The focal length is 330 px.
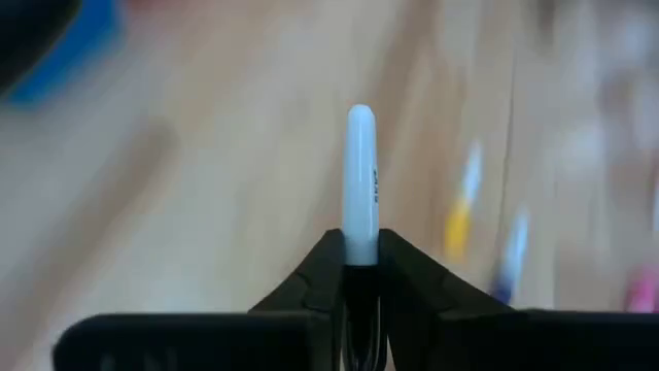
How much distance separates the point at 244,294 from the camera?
179 mm

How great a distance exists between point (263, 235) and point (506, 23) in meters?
0.332

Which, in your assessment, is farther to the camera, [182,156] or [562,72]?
[562,72]

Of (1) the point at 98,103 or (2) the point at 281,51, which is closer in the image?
(1) the point at 98,103

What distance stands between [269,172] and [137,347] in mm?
181

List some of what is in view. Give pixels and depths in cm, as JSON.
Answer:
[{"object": "white marker", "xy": [359, 176], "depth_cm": 11.0}]

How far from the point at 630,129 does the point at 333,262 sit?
0.367m

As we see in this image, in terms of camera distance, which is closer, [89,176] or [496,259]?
[89,176]

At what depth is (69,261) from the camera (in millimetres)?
169

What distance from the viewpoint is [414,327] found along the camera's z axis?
0.071 meters

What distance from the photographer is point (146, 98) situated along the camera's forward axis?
21.9cm

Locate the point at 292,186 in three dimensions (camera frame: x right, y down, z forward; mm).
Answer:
(-25, -2, 213)

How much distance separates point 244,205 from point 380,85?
14.7 cm

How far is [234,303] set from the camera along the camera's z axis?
176 millimetres

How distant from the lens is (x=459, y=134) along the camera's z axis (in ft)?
0.857

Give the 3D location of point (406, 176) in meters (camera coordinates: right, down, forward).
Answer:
(0.052, -0.008, 0.233)

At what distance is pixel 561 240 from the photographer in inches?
9.31

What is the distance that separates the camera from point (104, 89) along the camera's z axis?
21.6cm
